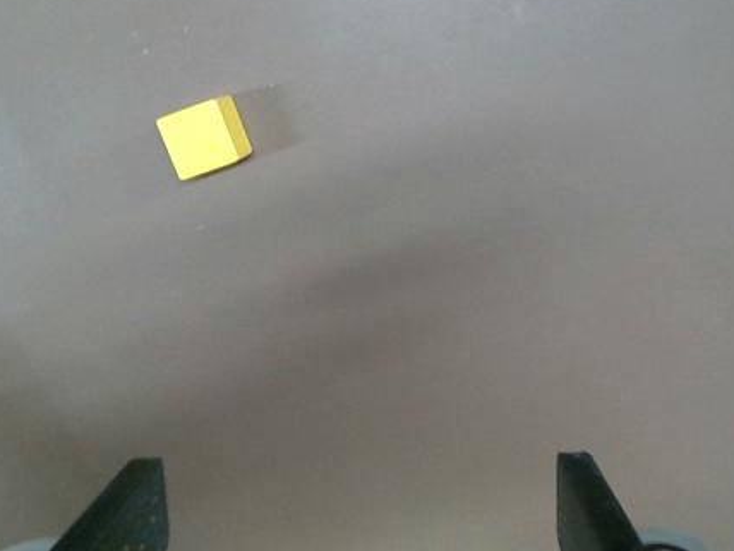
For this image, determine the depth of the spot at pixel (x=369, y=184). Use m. Approximately 0.550 meters
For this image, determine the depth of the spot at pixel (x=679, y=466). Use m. Approximately 0.610 meters
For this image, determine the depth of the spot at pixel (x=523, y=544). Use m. Approximately 0.650 meters
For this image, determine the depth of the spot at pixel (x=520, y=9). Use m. Approximately 0.495 meters
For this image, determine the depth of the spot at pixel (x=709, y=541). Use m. Approximately 0.633 meters
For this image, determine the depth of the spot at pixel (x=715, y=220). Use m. Approximately 0.534 meters
